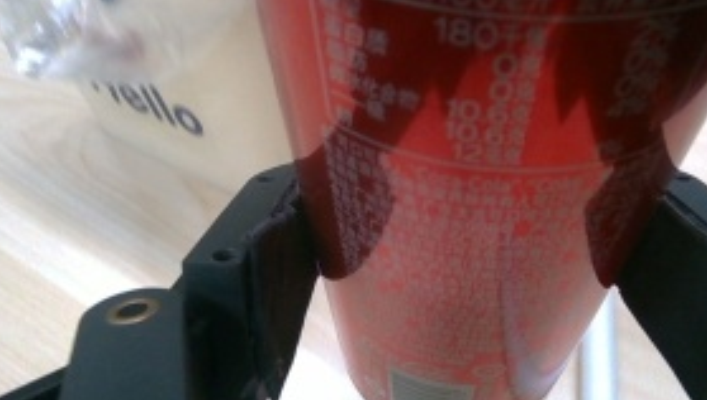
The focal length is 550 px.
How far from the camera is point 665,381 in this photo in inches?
7.66

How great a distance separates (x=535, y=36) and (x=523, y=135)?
0.01 meters

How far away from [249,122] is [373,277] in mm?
158

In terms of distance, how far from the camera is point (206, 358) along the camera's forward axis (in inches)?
2.88

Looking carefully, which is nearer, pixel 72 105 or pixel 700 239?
pixel 700 239

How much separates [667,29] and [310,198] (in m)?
0.05

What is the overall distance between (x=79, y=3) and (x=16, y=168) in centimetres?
13.0

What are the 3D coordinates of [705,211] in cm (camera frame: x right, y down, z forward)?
(5.1, 0.2, 7.4)

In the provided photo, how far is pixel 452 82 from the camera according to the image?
47 mm

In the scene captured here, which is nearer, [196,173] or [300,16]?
[300,16]

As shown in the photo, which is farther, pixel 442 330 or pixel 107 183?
pixel 107 183

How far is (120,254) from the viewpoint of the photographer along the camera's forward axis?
0.25 metres

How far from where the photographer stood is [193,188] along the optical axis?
0.27 meters

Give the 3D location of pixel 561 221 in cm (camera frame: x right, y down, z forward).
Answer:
(2.3, 0.2, 6.0)

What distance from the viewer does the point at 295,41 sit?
0.06 m

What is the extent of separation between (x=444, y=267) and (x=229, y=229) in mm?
31

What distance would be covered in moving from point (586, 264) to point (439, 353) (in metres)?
0.03

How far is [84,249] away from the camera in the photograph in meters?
0.26

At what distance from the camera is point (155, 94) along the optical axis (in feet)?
0.77

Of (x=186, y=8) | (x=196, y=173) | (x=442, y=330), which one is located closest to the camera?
(x=442, y=330)

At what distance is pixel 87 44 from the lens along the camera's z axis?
0.659ft

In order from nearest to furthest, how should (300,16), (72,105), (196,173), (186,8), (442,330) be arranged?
(300,16)
(442,330)
(186,8)
(196,173)
(72,105)

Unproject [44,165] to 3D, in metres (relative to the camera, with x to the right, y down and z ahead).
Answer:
(-0.154, -0.018, 0.292)
